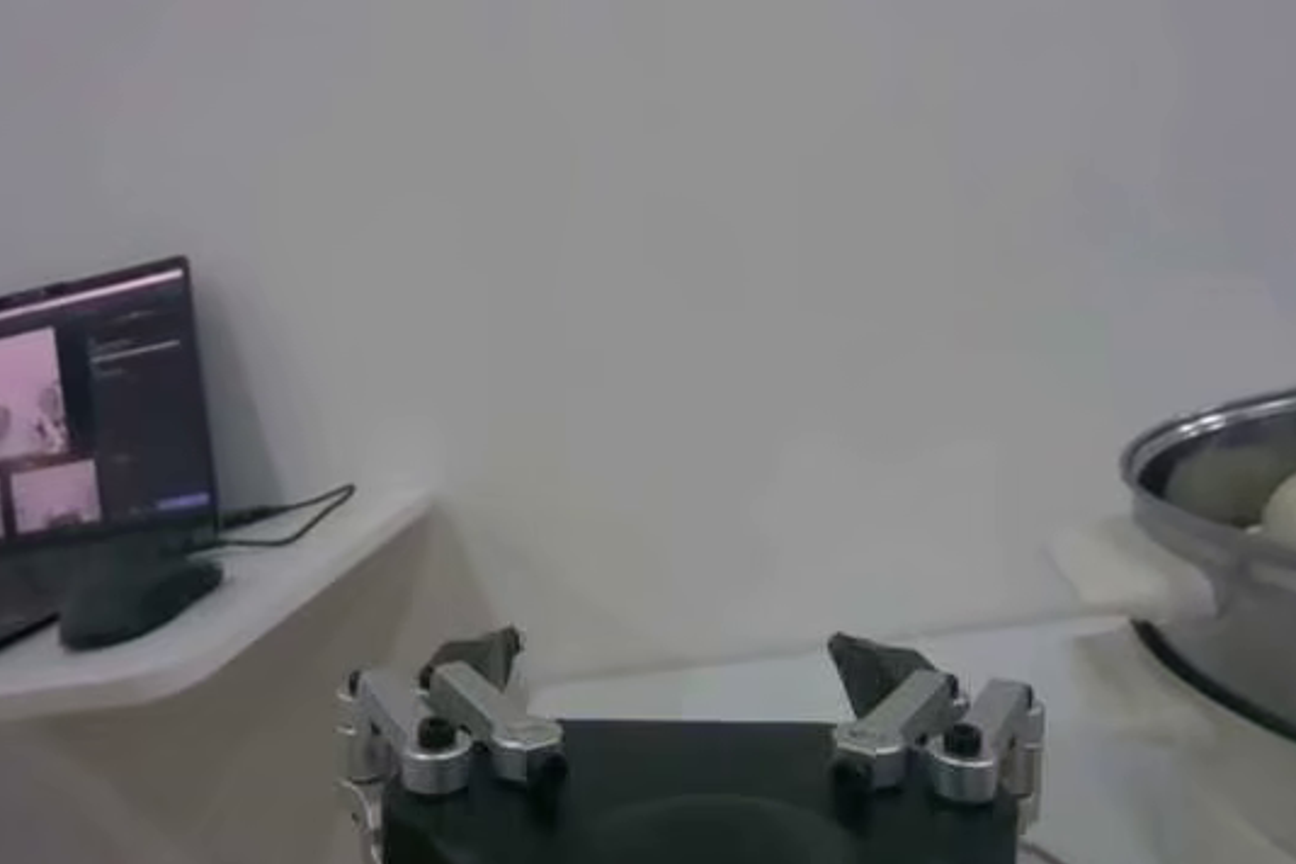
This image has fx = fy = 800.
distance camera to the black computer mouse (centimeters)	48.5
